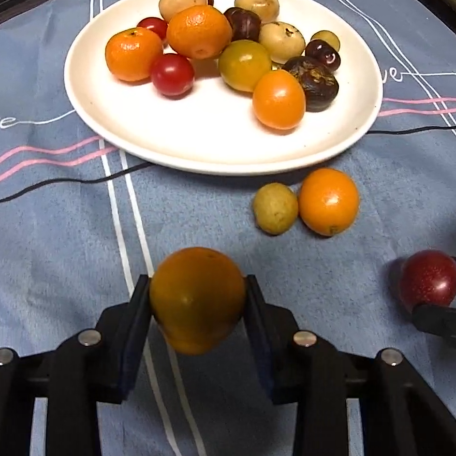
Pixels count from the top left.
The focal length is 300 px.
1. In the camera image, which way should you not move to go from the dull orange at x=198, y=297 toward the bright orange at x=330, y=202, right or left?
Left.
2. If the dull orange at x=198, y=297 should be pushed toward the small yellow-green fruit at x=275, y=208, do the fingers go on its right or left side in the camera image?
Left.
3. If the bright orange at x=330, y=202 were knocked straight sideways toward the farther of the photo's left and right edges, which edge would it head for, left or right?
Left.
